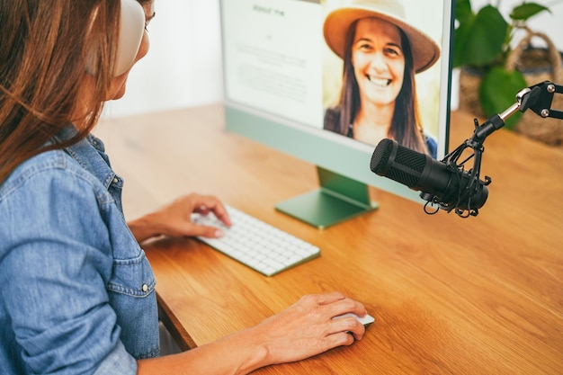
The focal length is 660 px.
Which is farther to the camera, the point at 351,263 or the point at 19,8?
the point at 351,263

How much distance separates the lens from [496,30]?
1608 mm

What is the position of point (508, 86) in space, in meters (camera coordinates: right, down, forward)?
(0.58, -0.26, 1.66)

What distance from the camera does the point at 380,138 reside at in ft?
3.65

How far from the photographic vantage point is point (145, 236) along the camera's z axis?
1211mm

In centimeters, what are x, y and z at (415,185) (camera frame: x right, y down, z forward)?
(19, 0, 91)

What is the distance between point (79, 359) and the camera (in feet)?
2.41

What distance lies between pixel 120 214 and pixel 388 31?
1.69 ft

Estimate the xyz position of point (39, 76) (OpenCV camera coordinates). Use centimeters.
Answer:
(-28, -13, 75)

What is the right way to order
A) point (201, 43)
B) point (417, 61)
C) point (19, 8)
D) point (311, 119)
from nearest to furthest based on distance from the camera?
point (19, 8) → point (417, 61) → point (311, 119) → point (201, 43)

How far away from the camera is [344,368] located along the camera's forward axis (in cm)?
86

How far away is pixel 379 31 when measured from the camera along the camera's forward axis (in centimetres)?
106

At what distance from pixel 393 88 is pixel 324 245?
306 mm

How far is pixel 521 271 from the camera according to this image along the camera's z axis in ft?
3.56

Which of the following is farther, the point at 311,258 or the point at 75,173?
the point at 311,258

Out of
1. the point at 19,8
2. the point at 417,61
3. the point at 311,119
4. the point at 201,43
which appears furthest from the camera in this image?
the point at 201,43

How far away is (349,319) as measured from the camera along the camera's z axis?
0.90m

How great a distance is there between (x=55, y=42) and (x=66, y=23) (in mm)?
24

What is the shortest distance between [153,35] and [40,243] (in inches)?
63.1

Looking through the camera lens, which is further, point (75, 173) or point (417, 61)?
point (417, 61)

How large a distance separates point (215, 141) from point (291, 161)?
228mm

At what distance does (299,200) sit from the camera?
1344 millimetres

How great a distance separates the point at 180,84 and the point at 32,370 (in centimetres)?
166
